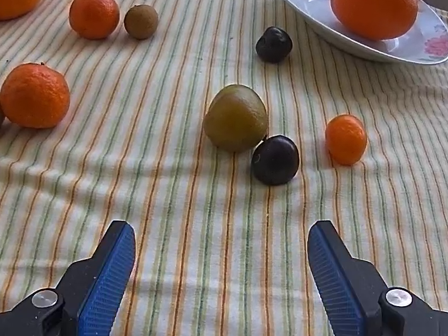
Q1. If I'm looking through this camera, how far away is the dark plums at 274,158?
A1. Roughly 0.17 m

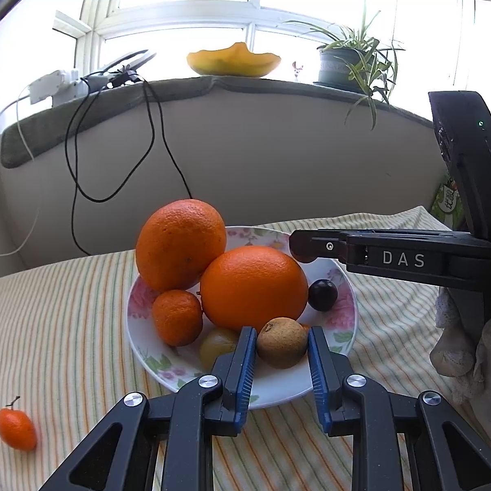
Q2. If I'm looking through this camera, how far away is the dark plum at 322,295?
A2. Roughly 0.18 m

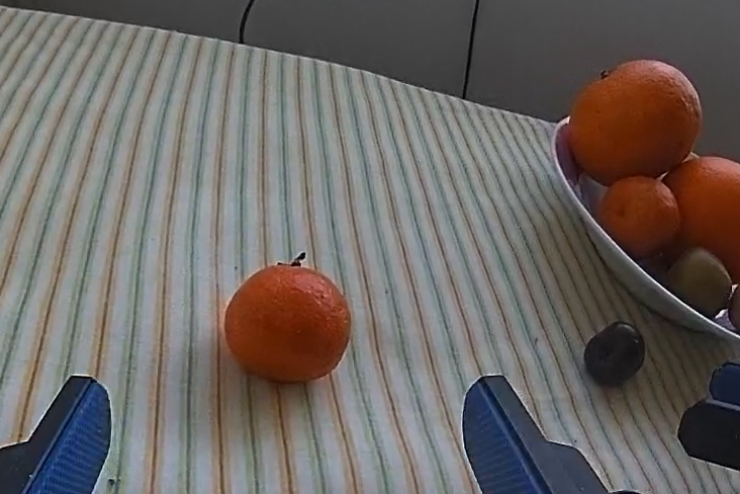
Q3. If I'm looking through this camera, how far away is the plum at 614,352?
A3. Roughly 0.21 m

